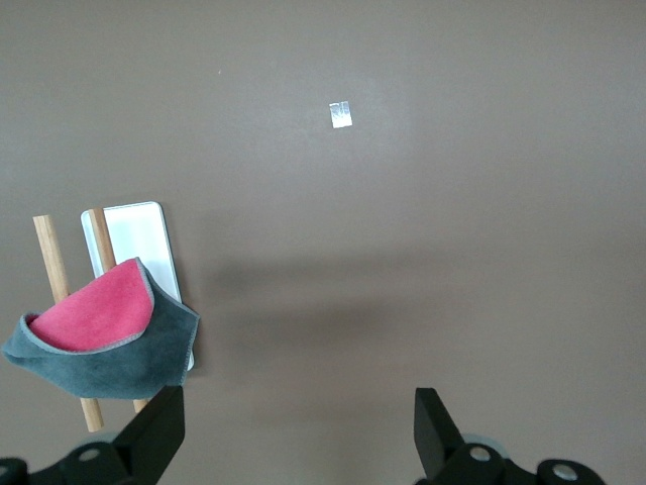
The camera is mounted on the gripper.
> Is the spot at pixel [172, 333] less than 20 centimetres from the camera?
no
> Estimate how far from the lens the spot at pixel [174, 463] is. Report lengths in cm.
roughly 58.6 centimetres
> Give the depth of the cloth @ [107, 345] relative to the camera. Report lengths in cm.
roughly 41.7 centimetres
> Work out whether the spot at pixel [439, 393] or the spot at pixel [494, 18] is the more distant one.
the spot at pixel [439, 393]
> Please tell me the depth of the spot at pixel [361, 248] as seen from the camera. Report lengths in cm.
roughly 53.0 centimetres
